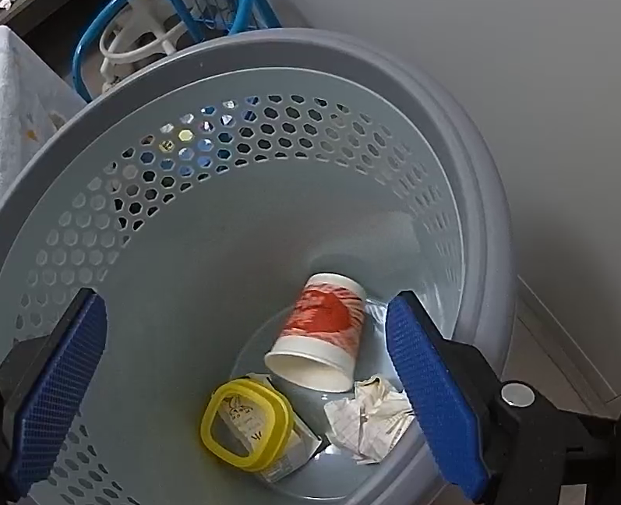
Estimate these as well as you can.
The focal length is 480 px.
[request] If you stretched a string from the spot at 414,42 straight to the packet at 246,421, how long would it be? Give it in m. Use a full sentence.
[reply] Going straight from the spot at 414,42 to the packet at 246,421 covers 0.351m.
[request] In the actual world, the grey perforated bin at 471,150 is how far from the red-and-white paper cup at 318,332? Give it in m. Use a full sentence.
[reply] The straight-line distance between the grey perforated bin at 471,150 and the red-and-white paper cup at 318,332 is 0.230m.
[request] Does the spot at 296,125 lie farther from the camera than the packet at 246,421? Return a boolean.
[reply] False
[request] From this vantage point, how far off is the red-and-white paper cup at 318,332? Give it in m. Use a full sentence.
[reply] The distance from the camera to the red-and-white paper cup at 318,332 is 0.358m.
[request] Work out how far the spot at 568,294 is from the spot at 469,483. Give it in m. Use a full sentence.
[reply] The distance of the spot at 568,294 from the spot at 469,483 is about 0.421m.
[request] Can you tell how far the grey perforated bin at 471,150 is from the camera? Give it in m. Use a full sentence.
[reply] From the lens, the grey perforated bin at 471,150 is about 0.153m away.
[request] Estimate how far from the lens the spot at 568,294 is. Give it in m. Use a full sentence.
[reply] The range from the camera to the spot at 568,294 is 0.429m.
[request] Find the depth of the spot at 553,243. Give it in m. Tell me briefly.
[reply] The camera depth at the spot at 553,243 is 0.403m.
